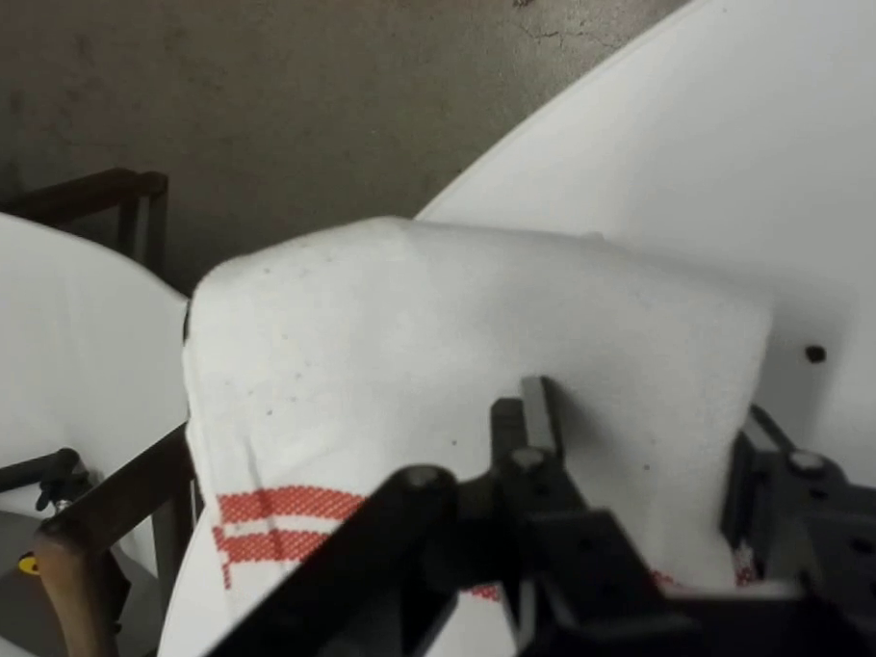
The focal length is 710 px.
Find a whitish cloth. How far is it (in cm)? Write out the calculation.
Pixel: (374, 326)
Edge pixels: (190, 424), (752, 391)
Size in pixels = sqrt((752 - 190)^2 + (424 - 391)^2) = 563 px
Real size: about 14.4 cm
Distance from the camera = focal length * real size / size in pixels = 710 * 14.4 / 563 = 18.2 cm
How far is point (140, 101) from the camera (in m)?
1.157
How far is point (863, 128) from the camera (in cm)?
16.2
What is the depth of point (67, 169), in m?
1.250
